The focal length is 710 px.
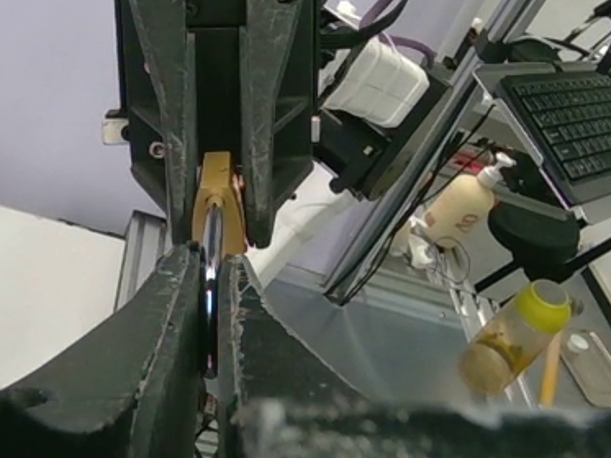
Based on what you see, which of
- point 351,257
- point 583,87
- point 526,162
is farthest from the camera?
point 526,162

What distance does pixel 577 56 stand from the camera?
2.872ft

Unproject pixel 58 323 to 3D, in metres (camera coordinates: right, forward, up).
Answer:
(-0.271, 0.761, -0.103)

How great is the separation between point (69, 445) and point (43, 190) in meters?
0.911

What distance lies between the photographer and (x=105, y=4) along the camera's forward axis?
0.745m

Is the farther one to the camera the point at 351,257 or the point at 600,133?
the point at 351,257

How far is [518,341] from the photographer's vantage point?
3.128 ft

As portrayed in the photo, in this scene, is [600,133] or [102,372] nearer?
[102,372]

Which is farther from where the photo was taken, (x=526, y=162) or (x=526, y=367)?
(x=526, y=162)

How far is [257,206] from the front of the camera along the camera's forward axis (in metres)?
0.186

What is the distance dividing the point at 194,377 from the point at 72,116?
77.3cm

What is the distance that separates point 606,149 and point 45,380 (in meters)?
0.785

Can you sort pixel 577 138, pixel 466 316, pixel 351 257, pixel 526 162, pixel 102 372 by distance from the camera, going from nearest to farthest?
pixel 102 372, pixel 577 138, pixel 351 257, pixel 466 316, pixel 526 162

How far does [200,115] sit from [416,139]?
0.416 m

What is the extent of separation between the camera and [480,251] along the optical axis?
185.8cm

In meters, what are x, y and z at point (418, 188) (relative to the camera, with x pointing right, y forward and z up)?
(0.134, 0.871, 0.050)

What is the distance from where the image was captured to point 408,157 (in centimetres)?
65.3

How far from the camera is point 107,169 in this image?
882 millimetres

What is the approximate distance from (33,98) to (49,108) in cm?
2.2

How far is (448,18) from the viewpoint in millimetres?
843

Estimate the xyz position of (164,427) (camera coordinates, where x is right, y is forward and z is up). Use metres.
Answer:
(-0.016, 0.081, -0.023)

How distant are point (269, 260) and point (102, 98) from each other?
340 mm

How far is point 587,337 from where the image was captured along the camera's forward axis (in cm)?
271.3
